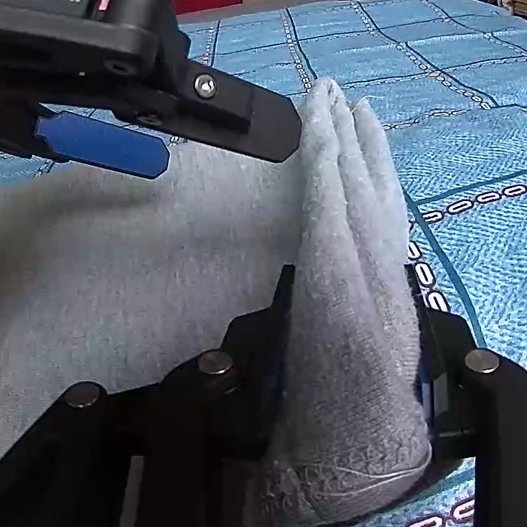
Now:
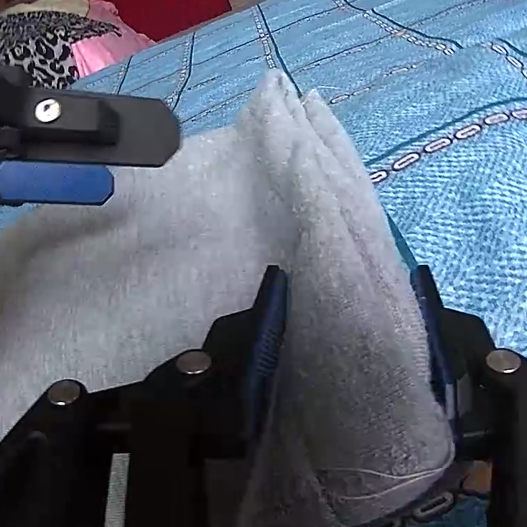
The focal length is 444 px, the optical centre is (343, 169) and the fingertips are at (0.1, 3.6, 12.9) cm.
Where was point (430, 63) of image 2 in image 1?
[471, 114]
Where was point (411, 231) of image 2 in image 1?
[466, 271]
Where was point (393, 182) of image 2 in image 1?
[448, 223]
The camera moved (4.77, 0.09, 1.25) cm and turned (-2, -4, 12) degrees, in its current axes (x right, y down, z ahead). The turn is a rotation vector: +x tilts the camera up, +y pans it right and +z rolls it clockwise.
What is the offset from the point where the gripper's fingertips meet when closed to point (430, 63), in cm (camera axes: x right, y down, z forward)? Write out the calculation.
Match in image 1: (471, 114)
Lens distortion: small
With the camera's turn undone = (471, 114) rotated by (2, 4, -12) degrees = (490, 67)
Disparity in x = 490 − 430 = 60 px
Pixels from centre = 490 − 343 = 147 px
Depth = (focal length × move right − pixels from centre × move ahead) / disparity = (444 × 4.77 − 147 × 1.25) / 60 = (2117.88 − 183.75) / 60 = 1934.13 / 60 = 32.2 cm
Right of the camera ≈ 6.5 cm
Down from the camera ≈ -8.0 cm
Offset = (right, down, depth) − fingertips = (6.5, -8.0, 32.2) − (0.1, 3.6, 12.9) = (6.4, -11.6, 19.3) cm
Is that point where the fingertips would close? no
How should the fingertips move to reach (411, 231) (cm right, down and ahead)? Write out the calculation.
Match in image 1: (466, 271)
Lens distortion: small
With the camera's turn undone = (466, 271) rotated by (2, 4, -12) degrees = (516, 226)
Disparity in x = 516 − 411 = 105 px
Pixels from centre = 516 − 343 = 173 px
Depth = (focal length × move right − pixels from centre × move ahead) / disparity = (444 × 4.77 − 173 × 1.25) / 105 = (2117.88 − 216.25) / 105 = 1901.63 / 105 = 18.1 cm
Right of the camera = (x − centre x) × depth / focal length = (411 − 343) × 18.1 / 444 = 2.8 cm
Down from the camera = (y − centre y) × depth / focal length = (231 − 169) × 18.1 / 444 = 2.5 cm
Offset = (right, down, depth) − fingertips = (2.8, 2.5, 18.1) − (0.1, 3.6, 12.9) = (2.7, -1.1, 5.2) cm
Is that point where the fingertips would close? no
